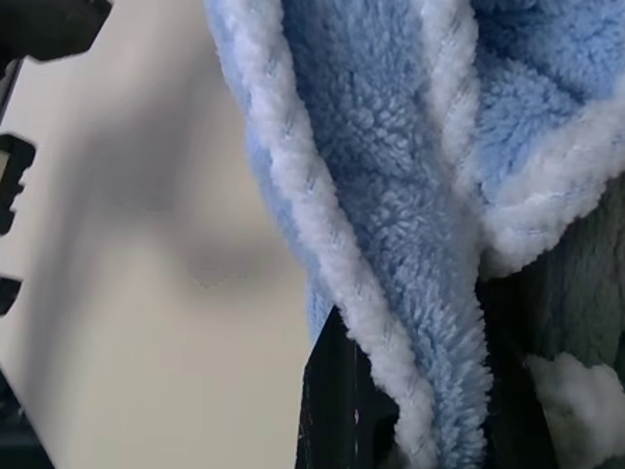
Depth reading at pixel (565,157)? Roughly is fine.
7 centimetres
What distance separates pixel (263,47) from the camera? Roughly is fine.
7 centimetres
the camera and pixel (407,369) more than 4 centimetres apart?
yes
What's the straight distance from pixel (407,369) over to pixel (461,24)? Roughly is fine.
4 centimetres
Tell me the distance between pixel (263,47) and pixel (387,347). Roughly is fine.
4 centimetres
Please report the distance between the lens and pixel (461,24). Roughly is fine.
7 centimetres
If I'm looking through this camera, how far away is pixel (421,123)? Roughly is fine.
7 centimetres
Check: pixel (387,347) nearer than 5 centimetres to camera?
no
